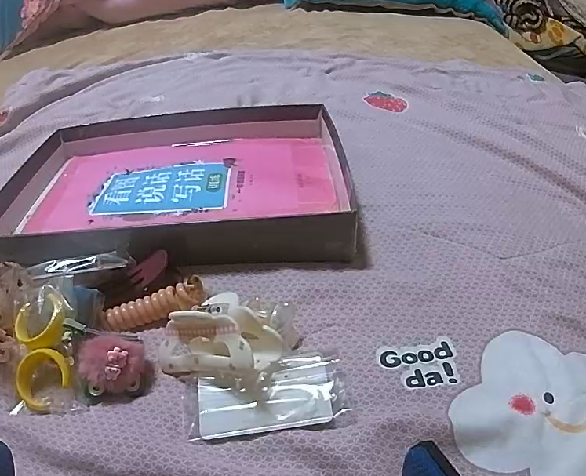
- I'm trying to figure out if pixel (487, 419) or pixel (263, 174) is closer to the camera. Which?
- Pixel (487, 419) is closest.
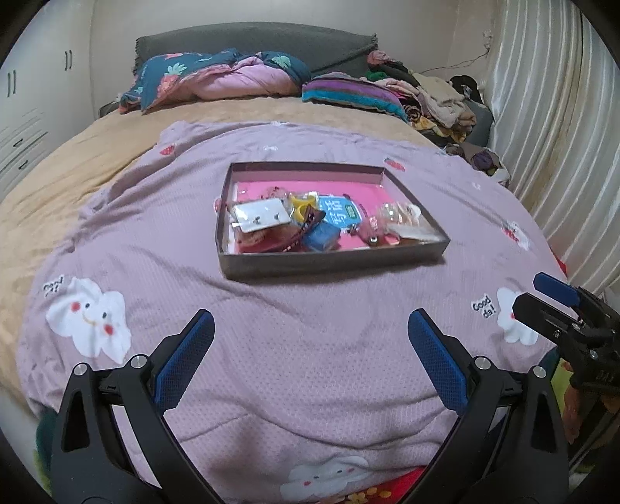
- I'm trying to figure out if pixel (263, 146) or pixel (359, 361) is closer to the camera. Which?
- Pixel (359, 361) is closest.
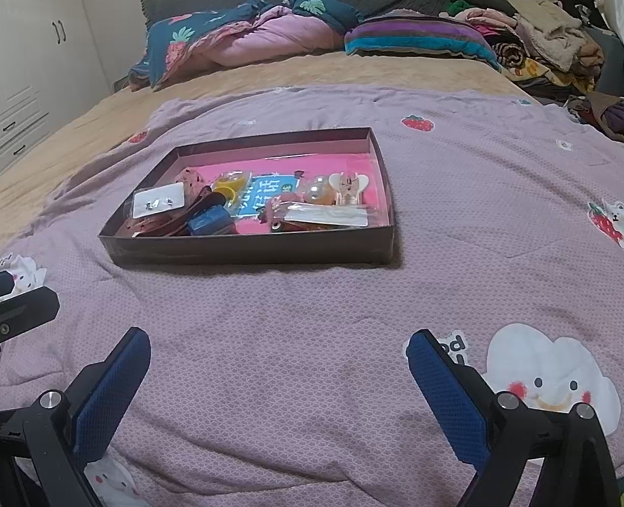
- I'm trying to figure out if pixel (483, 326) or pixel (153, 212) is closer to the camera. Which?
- Pixel (483, 326) is closest.
